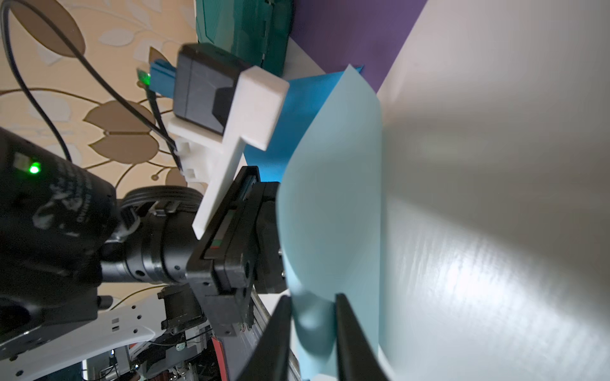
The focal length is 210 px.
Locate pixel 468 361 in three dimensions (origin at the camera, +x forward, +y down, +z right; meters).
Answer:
(0.111, 0.084, 0.085)

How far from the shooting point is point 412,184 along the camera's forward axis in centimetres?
12.2

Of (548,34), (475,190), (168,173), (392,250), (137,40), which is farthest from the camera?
(168,173)

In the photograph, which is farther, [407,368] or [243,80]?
[407,368]

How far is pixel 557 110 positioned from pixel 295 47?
0.18m

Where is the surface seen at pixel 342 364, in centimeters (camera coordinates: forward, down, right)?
(6.5, 5.0, 1.1)

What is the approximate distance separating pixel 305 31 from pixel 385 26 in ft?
0.28

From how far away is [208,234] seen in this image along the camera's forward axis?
122 mm

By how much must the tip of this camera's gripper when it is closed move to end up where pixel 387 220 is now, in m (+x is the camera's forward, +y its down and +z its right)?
(0.044, -0.031, 0.052)

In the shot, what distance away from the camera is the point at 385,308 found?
149mm

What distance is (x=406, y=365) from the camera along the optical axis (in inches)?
5.57

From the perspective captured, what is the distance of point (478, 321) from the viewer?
0.10 meters

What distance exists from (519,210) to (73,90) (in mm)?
768

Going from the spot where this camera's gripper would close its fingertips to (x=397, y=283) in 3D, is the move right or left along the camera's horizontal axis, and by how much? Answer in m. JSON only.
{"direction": "right", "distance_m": 0.059}

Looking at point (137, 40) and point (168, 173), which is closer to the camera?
point (137, 40)

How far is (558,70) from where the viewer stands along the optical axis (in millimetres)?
75

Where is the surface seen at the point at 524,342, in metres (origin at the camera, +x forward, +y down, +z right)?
(0.093, 0.063, 0.095)

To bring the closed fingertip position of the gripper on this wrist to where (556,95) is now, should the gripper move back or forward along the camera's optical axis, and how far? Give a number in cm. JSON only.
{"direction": "back", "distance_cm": 1.9}

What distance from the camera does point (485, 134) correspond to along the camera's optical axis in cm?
9.3

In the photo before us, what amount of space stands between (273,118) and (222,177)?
4.0 centimetres

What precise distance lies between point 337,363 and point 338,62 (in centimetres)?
16.7

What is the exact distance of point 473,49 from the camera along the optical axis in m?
0.09

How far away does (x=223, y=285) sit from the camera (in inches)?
4.39

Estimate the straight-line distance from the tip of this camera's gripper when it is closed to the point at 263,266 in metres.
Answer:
0.05

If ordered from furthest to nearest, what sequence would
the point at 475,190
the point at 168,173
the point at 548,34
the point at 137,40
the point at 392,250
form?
the point at 168,173 → the point at 137,40 → the point at 392,250 → the point at 475,190 → the point at 548,34

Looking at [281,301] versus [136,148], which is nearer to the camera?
[281,301]
